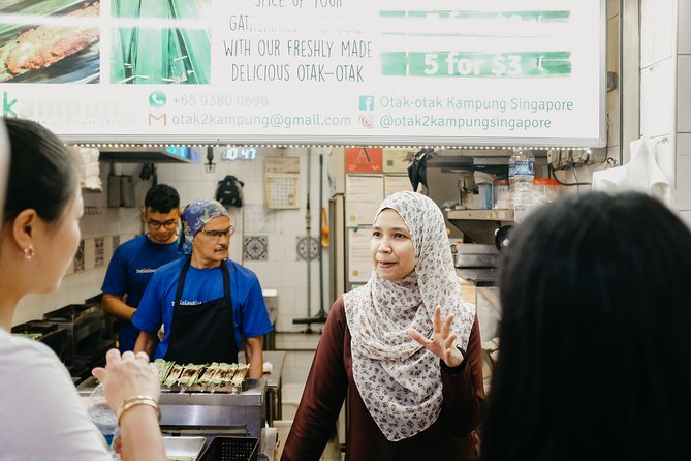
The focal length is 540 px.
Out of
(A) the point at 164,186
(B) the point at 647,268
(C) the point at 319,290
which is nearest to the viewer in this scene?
(B) the point at 647,268

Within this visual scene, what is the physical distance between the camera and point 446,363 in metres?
1.73

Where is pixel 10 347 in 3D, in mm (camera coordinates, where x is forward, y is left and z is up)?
(911, 560, -196)

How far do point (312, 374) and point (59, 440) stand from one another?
4.07 ft

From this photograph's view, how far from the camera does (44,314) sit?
4.12 meters

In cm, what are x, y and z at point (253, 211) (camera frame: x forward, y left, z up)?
(643, 108, 23)

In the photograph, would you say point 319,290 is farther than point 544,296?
Yes

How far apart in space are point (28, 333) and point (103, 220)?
2.36 meters

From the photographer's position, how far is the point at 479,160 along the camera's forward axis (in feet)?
9.87

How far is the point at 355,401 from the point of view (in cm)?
200

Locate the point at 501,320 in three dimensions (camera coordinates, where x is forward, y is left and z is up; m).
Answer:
(0.81, -0.23, -0.13)

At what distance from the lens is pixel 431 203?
2125mm

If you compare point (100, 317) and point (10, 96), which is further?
point (100, 317)

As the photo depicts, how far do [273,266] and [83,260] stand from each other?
212 cm

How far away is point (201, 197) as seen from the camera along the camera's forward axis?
6348 mm

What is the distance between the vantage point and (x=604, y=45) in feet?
5.87

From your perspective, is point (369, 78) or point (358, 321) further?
point (358, 321)

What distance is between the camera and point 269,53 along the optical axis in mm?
1706

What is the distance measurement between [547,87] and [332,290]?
4.76 m

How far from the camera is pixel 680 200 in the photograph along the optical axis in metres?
1.86

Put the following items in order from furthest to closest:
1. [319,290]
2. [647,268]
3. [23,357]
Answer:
[319,290] > [23,357] > [647,268]

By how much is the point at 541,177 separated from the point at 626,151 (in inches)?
29.5

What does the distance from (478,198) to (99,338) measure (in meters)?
3.34
